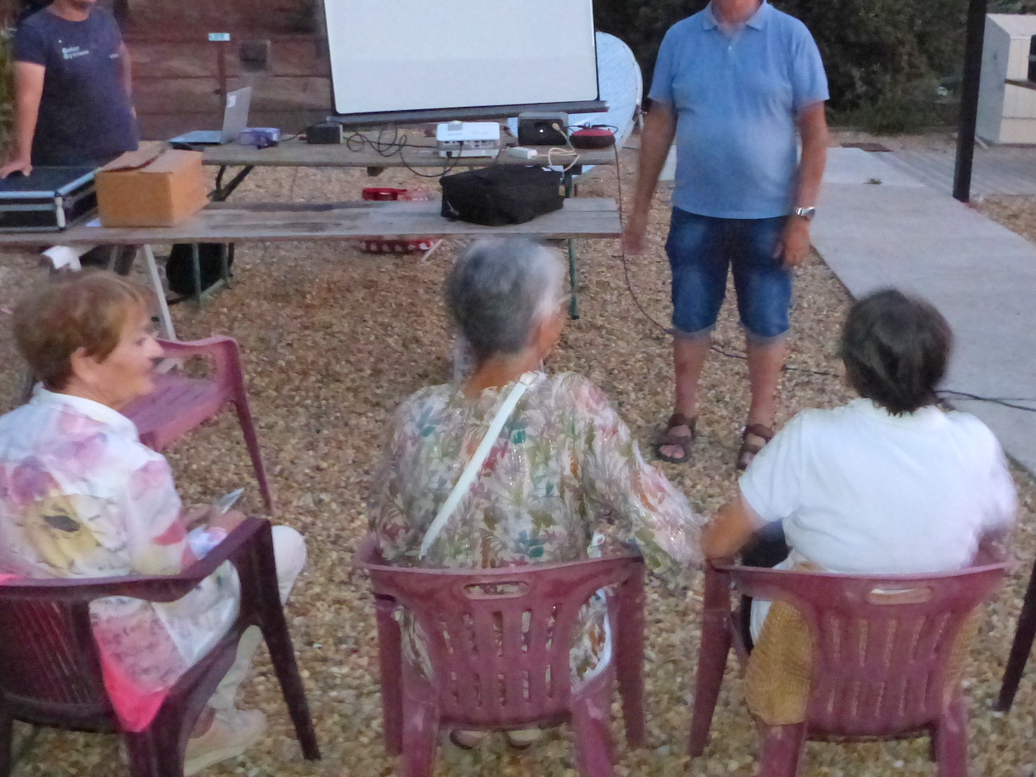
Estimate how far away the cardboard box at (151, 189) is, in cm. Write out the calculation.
Edges: (94, 182), (206, 182)
Real size: about 33.0 cm
Size in pixels = 206 - 94 = 112 px
Focal length: about 1150 px
Distance from the camera = focal length * real size / size in pixels = 1150 * 33.0 / 112 = 338.8 cm
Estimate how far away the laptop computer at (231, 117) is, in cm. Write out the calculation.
Edges: (176, 147), (250, 86)
Real size: about 40.1 cm
Size in pixels = sqrt((250 - 176)^2 + (147 - 86)^2) = 96 px
Distance from the camera = focal length * real size / size in pixels = 1150 * 40.1 / 96 = 480.4 cm
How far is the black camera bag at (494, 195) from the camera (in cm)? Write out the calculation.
Edges: (441, 202), (563, 196)
Real size: about 37.3 cm
Size in pixels = sqrt((563 - 441)^2 + (202 - 196)^2) = 122 px
Distance from the camera = focal length * real size / size in pixels = 1150 * 37.3 / 122 = 351.6 cm
